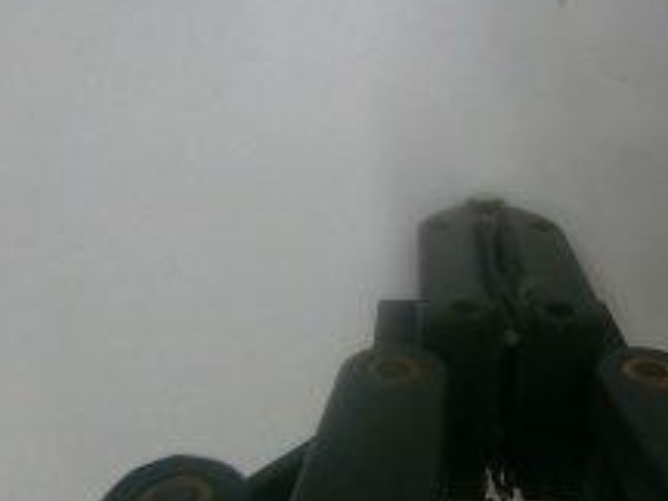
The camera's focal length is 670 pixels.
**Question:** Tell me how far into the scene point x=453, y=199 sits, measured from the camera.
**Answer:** 10.9 cm

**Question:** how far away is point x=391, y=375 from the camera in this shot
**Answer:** 7.4 cm

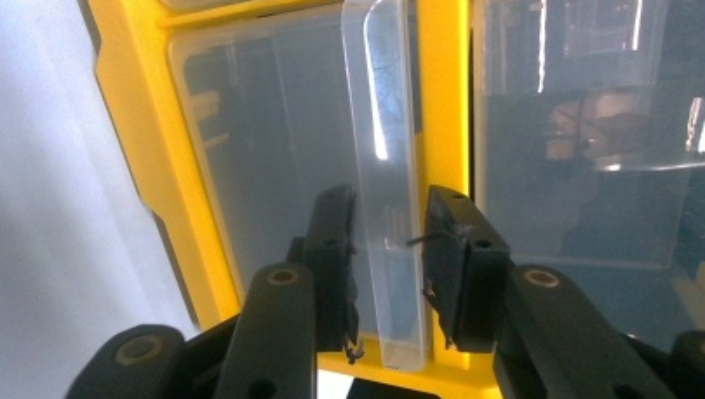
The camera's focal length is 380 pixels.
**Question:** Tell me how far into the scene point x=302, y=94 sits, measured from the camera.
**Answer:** 11.1 cm

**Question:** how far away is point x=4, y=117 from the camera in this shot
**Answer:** 10.5 cm

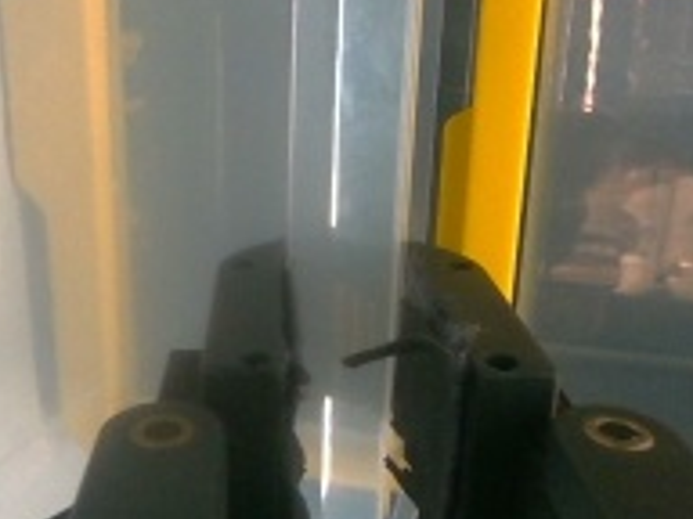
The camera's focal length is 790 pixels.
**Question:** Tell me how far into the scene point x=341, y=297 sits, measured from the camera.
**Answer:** 9.4 cm

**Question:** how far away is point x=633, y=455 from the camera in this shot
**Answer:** 7.0 cm

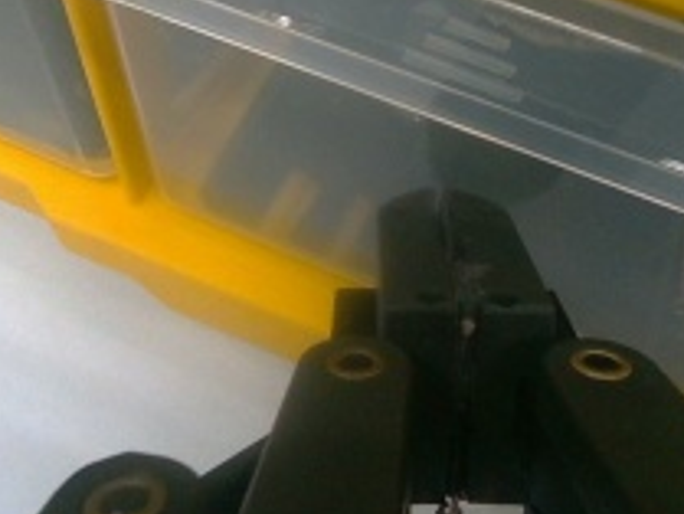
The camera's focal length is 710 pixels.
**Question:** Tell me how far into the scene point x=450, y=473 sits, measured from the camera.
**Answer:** 8.4 cm

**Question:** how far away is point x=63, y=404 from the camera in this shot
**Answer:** 15.4 cm

